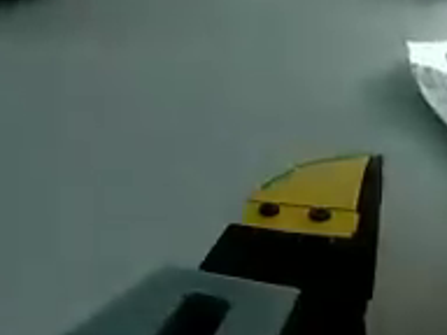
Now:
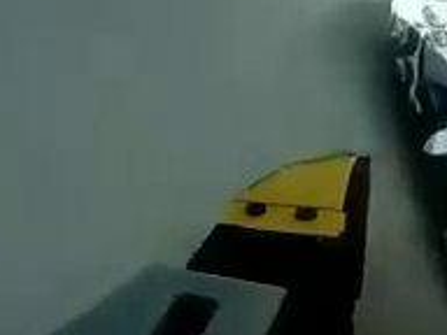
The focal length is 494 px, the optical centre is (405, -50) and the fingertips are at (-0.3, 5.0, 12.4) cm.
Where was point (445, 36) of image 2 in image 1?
out of view
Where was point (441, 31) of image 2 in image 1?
out of view
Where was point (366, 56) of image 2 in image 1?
[400, 105]
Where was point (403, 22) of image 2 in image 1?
[427, 68]
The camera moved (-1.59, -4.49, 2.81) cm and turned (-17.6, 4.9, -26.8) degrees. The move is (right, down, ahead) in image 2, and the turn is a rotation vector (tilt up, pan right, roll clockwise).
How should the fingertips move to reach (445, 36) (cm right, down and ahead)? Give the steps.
Same point in image 1: out of view, so can't triangulate
Estimated depth ~ 18.6 cm
Right of the camera = (x - centre x) * depth / focal length = (445 - 405) * 18.6 / 494 = 1.5 cm
Down from the camera = (y - centre y) * depth / focal length = (36 - (-50)) * 18.6 / 494 = 3.2 cm
Offset = (right, down, depth) - fingertips = (1.5, 3.2, 18.6) - (-0.3, 5.0, 12.4) = (1.8, -1.8, 6.2) cm
If I closed now, would that point be between the fingertips? no
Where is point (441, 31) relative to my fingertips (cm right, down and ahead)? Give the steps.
Same point in image 1: out of view, so can't triangulate
Estimated depth ~ 18.7 cm
Right of the camera = (x - centre x) * depth / focal length = (441 - 405) * 18.7 / 494 = 1.4 cm
Down from the camera = (y - centre y) * depth / focal length = (31 - (-50)) * 18.7 / 494 = 3.1 cm
Offset = (right, down, depth) - fingertips = (1.4, 3.1, 18.7) - (-0.3, 5.0, 12.4) = (1.7, -1.9, 6.3) cm
If I closed now, would that point be between the fingertips? no
